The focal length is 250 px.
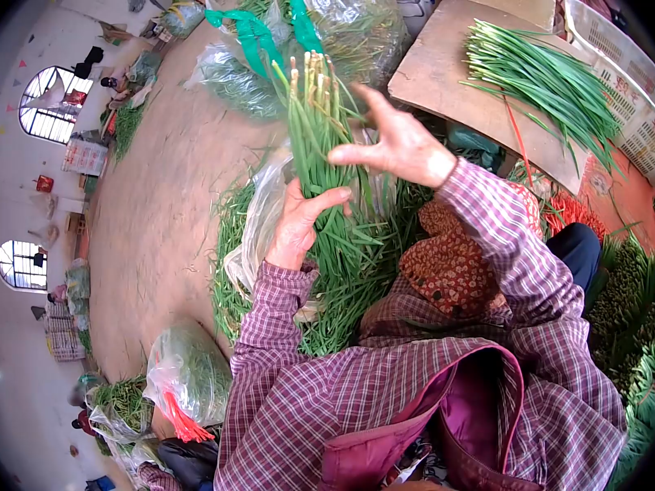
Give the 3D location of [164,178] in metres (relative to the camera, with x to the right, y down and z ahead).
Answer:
(-1.221, -0.513, 1.561)

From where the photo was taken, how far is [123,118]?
2450 mm

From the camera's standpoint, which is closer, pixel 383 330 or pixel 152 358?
pixel 383 330

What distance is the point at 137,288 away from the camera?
5.280ft

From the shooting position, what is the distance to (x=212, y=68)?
75.5cm

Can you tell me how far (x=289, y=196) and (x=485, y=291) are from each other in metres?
0.32

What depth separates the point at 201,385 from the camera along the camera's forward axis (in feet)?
2.51

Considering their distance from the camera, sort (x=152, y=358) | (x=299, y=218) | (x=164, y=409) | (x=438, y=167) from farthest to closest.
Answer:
(x=152, y=358), (x=164, y=409), (x=299, y=218), (x=438, y=167)

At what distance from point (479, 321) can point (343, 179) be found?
32.5 centimetres

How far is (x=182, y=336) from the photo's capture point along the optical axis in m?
0.91

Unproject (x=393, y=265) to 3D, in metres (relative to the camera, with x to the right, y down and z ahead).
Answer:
(0.182, 0.056, 0.684)

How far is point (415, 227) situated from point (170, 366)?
96.2cm

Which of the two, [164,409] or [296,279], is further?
[164,409]

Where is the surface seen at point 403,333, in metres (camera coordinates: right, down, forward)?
(0.128, 0.147, 0.393)

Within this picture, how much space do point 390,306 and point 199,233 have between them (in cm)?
117.6

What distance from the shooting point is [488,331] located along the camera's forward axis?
33.2cm

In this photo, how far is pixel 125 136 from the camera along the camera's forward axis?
7.961ft

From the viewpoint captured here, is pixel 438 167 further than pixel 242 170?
No

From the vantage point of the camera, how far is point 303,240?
12.87 inches

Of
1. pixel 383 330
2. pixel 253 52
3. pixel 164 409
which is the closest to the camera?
pixel 383 330

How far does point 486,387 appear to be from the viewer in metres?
0.18

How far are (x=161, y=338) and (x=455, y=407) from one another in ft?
3.87

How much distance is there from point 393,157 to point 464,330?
298mm
